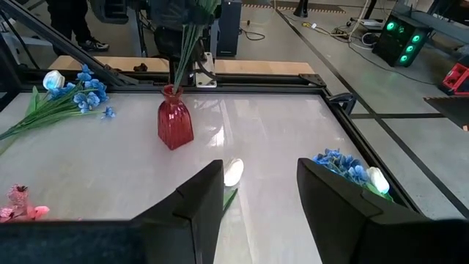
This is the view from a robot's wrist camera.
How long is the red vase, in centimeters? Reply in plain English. It measures roughly 11.5 cm.
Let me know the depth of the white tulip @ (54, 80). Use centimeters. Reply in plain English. Close to 50.1 cm.
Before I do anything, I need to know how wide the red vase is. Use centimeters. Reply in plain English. I'd estimate 5.7 cm.
